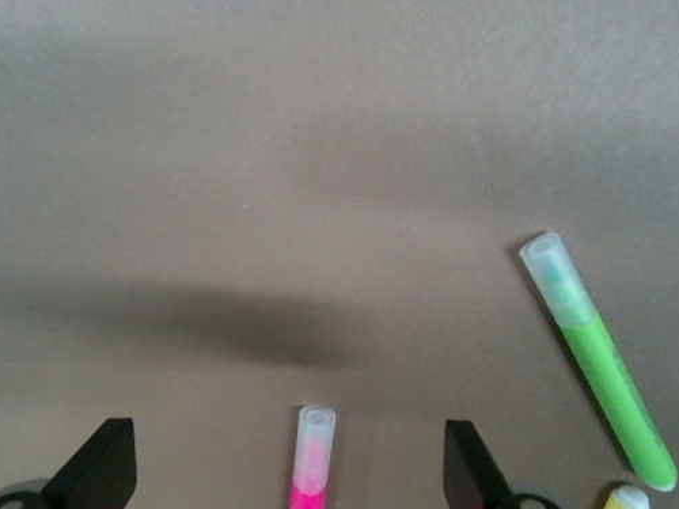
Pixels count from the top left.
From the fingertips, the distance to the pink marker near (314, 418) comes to 60 mm.
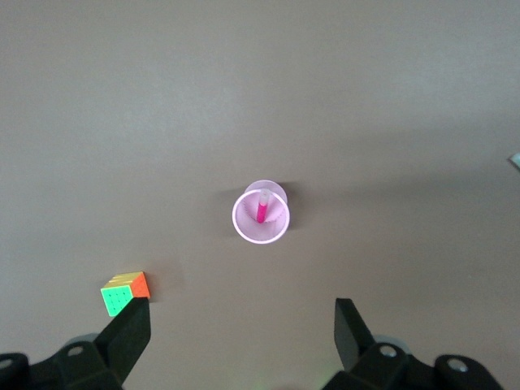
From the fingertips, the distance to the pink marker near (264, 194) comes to 326 mm.
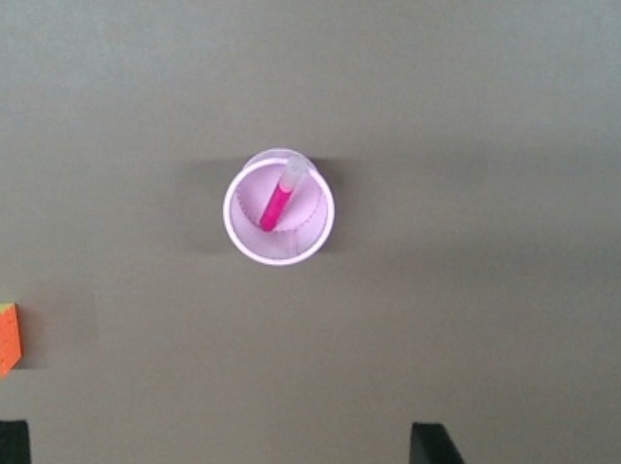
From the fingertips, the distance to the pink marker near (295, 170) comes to 365 mm.
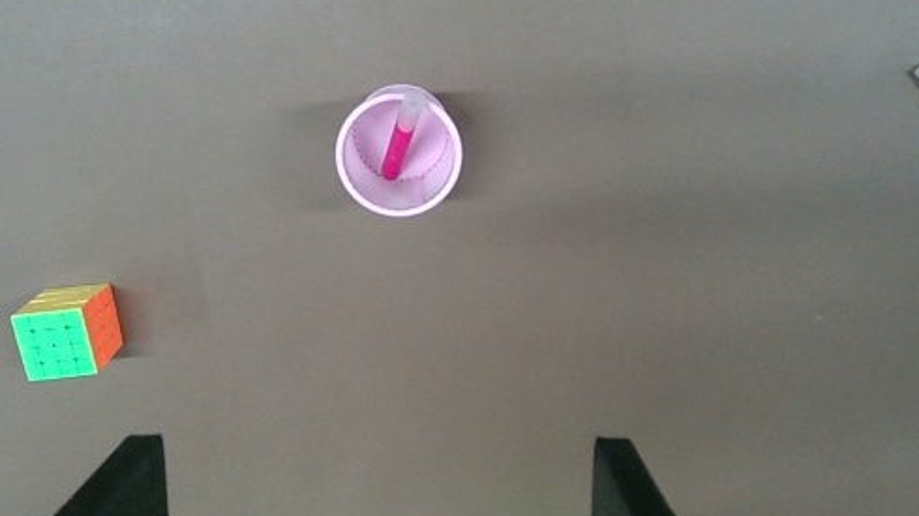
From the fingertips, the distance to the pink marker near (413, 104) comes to 365 mm.
